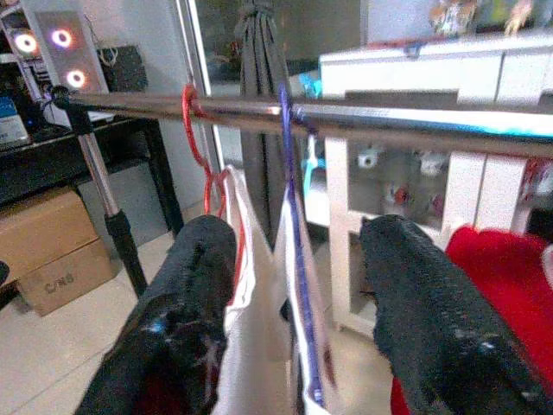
What's the camera depth reading for the spot at pixel 395,198, in millimetres? Format: JSON -> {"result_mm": 974}
how about the spot at pixel 404,162, is it farther than 2000 mm from the camera
Format: JSON -> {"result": false}
Give an estimate of the distance between the spot at pixel 456,124 and the spot at pixel 427,171. Use millimetres. Format: JSON -> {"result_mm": 764}
Find out if the spot at pixel 479,217 is farther than 320 mm from the camera
Format: JSON -> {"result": true}
The spot at pixel 427,171 vs the spot at pixel 456,124: how much deeper into the scene is the first, in millimetres? Format: JSON -> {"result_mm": 704}
What's the distance to the spot at pixel 550,79 from the camera position, in millimetres? Format: JSON -> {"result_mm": 555}
Tell me how far into the scene the spot at pixel 425,60 sits, measured from the camera. Use millimetres. Format: JSON -> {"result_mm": 659}
